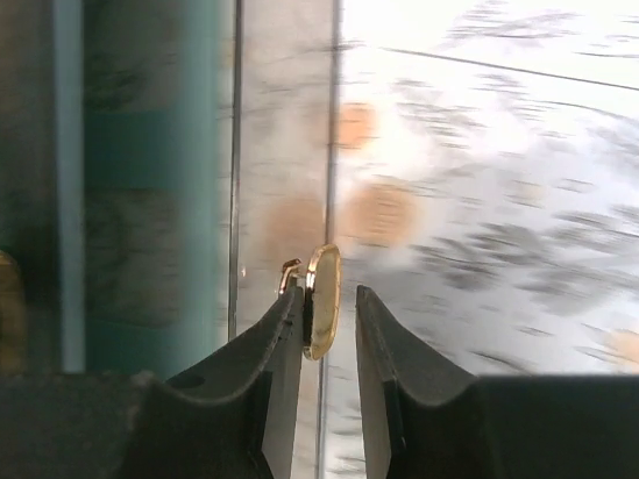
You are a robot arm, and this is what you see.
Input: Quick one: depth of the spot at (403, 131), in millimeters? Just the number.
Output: 183
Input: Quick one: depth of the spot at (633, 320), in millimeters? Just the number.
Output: 157
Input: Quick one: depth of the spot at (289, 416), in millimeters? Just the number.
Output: 104
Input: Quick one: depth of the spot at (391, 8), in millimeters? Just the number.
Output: 182
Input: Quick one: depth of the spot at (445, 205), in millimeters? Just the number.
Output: 179
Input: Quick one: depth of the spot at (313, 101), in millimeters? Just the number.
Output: 197
